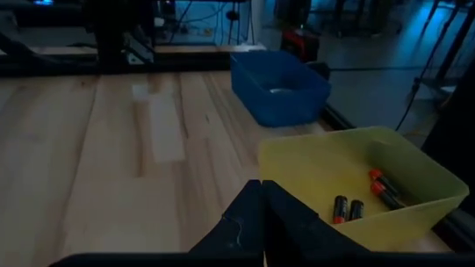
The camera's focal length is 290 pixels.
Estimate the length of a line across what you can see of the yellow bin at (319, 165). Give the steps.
Actual size ≈ 16.2 cm
Edge pixels: (300, 136), (432, 225)
Size in the image = √((432 − 300)² + (225 − 136)²) = 159 px
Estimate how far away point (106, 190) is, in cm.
32.5
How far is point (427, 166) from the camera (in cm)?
31.0
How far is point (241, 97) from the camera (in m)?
0.53
